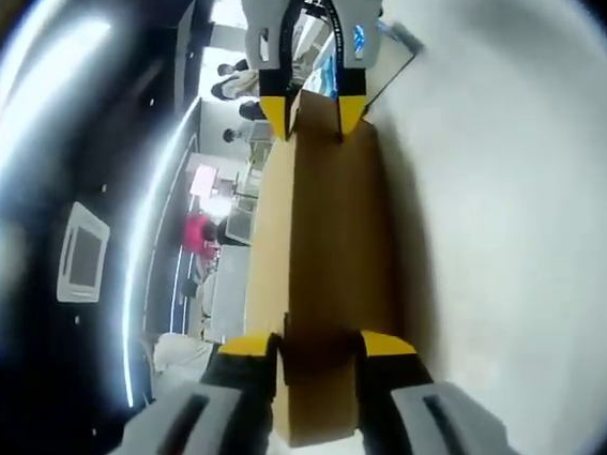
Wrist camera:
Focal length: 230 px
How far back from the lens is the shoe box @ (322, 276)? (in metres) approx. 0.133 metres
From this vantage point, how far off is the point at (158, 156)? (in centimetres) approx. 356.6 centimetres
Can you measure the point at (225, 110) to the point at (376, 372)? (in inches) approx. 228.1 inches
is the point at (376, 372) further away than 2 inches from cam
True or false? true
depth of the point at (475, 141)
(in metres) approx. 0.119 metres
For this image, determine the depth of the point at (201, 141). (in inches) approx. 218.0 inches
